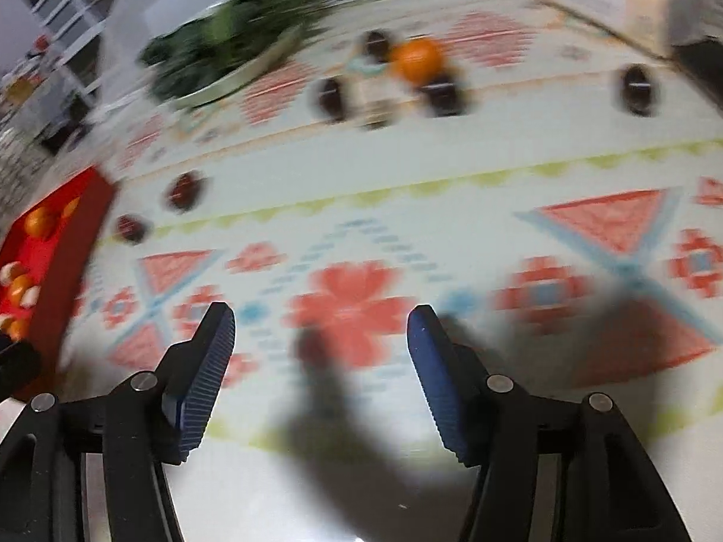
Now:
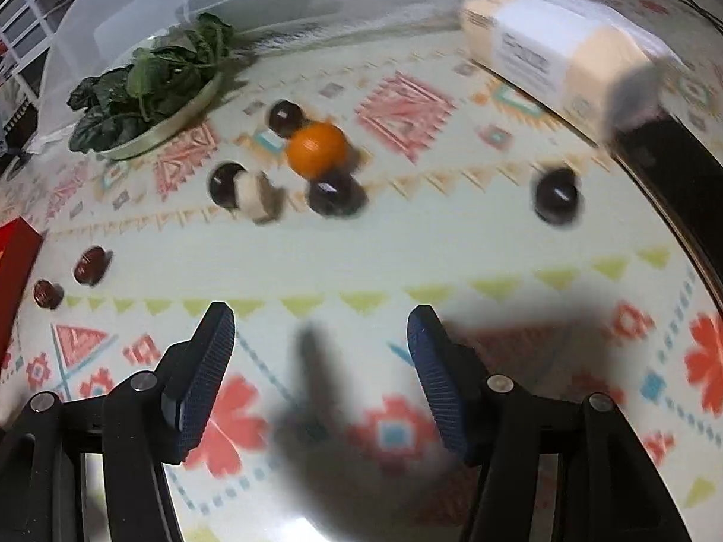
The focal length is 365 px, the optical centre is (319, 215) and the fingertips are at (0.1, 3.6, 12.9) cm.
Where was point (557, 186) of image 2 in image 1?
[639, 76]
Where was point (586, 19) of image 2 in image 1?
out of view
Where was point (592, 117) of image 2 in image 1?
[654, 31]
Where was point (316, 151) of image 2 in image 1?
[421, 60]
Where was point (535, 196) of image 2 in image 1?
[622, 93]
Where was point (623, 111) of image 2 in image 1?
[678, 29]
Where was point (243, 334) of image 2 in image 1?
[371, 221]
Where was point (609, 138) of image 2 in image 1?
[670, 52]
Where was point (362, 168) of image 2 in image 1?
[462, 78]
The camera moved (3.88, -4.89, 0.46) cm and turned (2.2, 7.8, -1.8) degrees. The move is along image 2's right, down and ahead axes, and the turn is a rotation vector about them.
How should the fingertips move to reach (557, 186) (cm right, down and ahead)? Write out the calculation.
Match in image 1: (639, 76)
Lens distortion: too large to triangulate
Depth by eye ≈ 14.7 cm
Right of the camera ≈ 11.4 cm
Down from the camera ≈ -1.4 cm
From the fingertips = (right, down, depth) - fingertips = (11.4, -1.4, 14.7) - (0.1, 3.6, 12.9) = (11.3, -5.0, 1.8) cm
Between the fingers? no
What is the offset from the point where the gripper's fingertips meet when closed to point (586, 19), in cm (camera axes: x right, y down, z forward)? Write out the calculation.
Match in image 1: out of view, so can't triangulate
Depth by eye ≈ 15.8 cm
Right of the camera ≈ 16.8 cm
Down from the camera ≈ -12.4 cm
From the fingertips = (right, down, depth) - fingertips = (16.8, -12.4, 15.8) - (0.1, 3.6, 12.9) = (16.7, -16.0, 2.9) cm
Between the fingers? no
